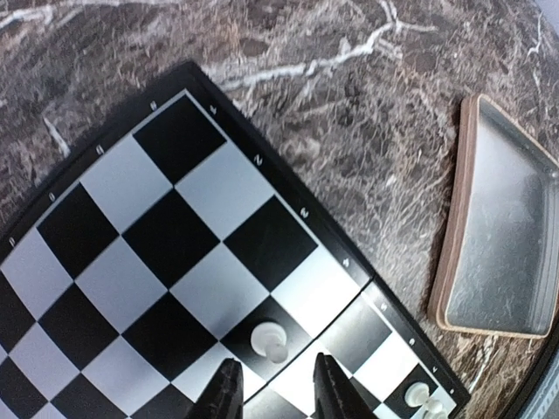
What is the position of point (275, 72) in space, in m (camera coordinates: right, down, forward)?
(0.002, -0.077, 0.156)

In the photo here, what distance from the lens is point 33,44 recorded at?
0.411 ft

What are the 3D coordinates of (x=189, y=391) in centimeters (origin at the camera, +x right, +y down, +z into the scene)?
(-3.8, 8.4, 11.8)

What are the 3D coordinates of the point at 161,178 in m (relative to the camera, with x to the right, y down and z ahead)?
(-0.048, -0.014, 0.124)

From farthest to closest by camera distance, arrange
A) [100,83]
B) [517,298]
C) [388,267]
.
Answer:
[517,298]
[388,267]
[100,83]

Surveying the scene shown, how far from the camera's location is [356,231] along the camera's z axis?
6.26 inches

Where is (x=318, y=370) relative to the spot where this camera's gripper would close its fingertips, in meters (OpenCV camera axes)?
(0.012, -0.003, -0.007)

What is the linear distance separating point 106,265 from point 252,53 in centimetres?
13.4

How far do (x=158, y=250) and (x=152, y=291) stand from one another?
1.9 centimetres

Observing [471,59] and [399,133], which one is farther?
[471,59]

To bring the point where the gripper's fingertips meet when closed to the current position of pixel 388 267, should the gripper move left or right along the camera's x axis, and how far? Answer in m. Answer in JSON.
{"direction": "right", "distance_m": 0.064}

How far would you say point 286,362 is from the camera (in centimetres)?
12.9

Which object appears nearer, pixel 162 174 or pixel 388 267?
pixel 162 174

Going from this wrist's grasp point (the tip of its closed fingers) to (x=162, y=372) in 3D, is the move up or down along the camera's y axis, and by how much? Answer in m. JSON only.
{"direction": "down", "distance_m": 0.019}

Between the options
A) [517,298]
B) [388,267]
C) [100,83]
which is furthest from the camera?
[517,298]

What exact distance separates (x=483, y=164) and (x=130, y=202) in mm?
230

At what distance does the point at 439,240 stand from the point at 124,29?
0.767 ft

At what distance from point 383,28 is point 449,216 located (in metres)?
0.14

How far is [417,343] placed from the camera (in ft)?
0.48

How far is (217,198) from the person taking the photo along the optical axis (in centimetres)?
12.8

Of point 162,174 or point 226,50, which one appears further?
point 226,50

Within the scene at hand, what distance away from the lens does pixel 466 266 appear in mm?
174

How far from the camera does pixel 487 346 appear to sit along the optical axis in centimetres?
17.9

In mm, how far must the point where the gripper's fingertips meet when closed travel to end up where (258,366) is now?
39

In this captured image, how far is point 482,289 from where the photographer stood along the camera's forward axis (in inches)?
6.94

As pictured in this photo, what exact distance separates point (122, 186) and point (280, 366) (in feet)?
0.36

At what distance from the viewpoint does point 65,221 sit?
4.42 inches
